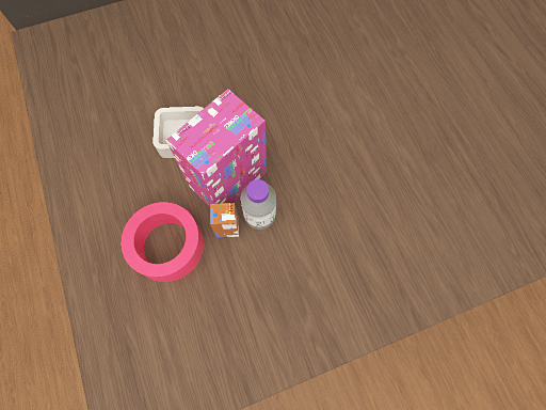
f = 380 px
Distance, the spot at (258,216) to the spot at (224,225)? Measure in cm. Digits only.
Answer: 5.1
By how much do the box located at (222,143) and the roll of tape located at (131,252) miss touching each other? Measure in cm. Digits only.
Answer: 3.4
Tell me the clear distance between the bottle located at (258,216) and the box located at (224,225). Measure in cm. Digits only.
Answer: 0.9
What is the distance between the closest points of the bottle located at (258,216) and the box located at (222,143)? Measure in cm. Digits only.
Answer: 1.8
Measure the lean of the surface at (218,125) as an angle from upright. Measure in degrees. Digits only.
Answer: 90
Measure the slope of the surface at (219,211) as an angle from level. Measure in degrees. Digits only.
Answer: 0
